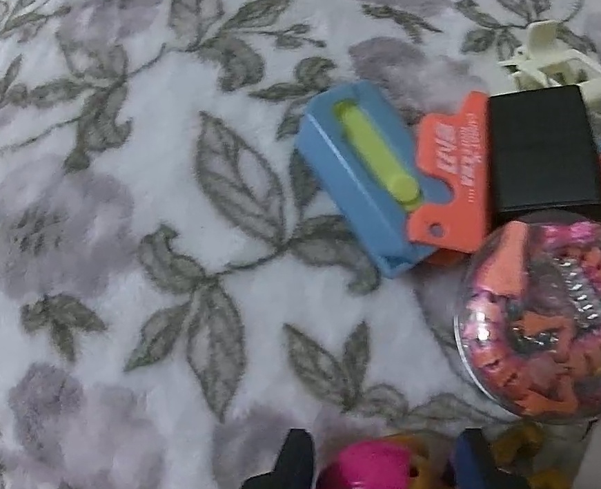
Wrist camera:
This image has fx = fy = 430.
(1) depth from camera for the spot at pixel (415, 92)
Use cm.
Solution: 17.0 cm
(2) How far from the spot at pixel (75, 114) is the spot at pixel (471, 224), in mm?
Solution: 162 mm
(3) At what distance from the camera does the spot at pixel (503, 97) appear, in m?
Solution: 0.141 m
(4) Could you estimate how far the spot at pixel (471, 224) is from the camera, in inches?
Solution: 5.1 in
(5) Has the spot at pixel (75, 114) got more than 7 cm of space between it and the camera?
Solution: yes
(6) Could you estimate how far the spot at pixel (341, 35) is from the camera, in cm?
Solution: 17.6 cm
